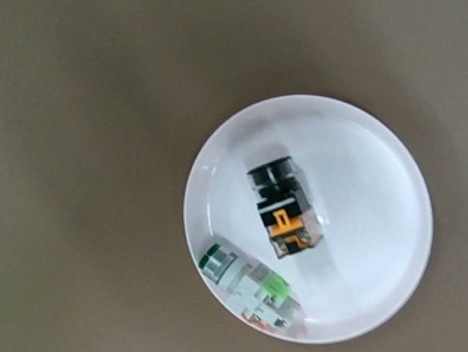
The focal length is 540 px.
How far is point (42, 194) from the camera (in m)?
0.451
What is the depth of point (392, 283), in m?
0.397
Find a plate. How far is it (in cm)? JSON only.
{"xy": [361, 181], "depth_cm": 38.5}
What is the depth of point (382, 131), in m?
0.364
